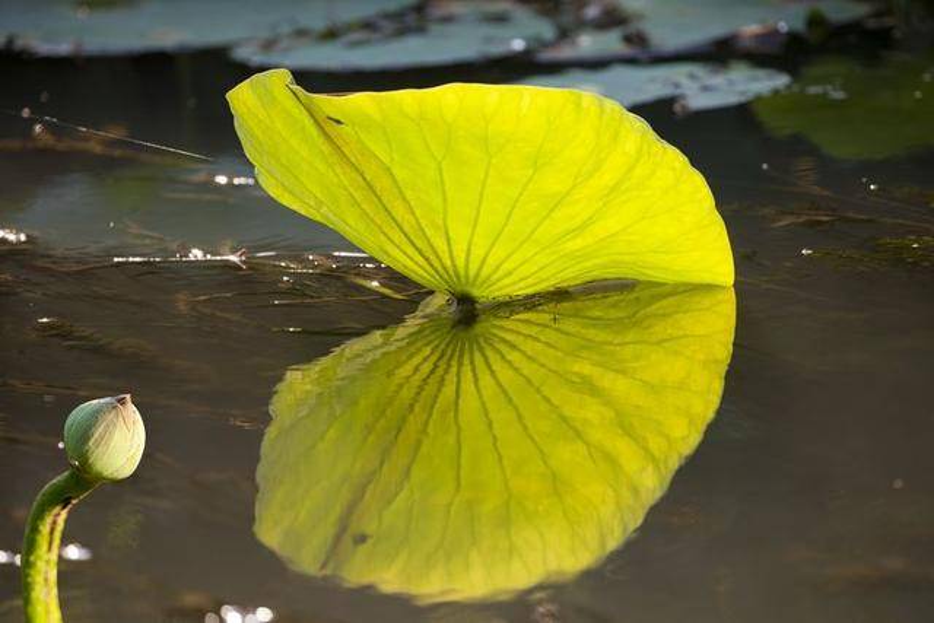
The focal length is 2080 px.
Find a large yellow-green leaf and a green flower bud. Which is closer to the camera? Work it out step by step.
Large yellow-green leaf: pixel (486, 184), depth: about 180.0 cm
Green flower bud: pixel (105, 438), depth: about 121.8 cm
Compare the depths: 121.8 < 180.0
Closer to the camera: green flower bud
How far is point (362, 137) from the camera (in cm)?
176.9
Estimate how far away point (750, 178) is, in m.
2.51
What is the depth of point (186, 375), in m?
1.80
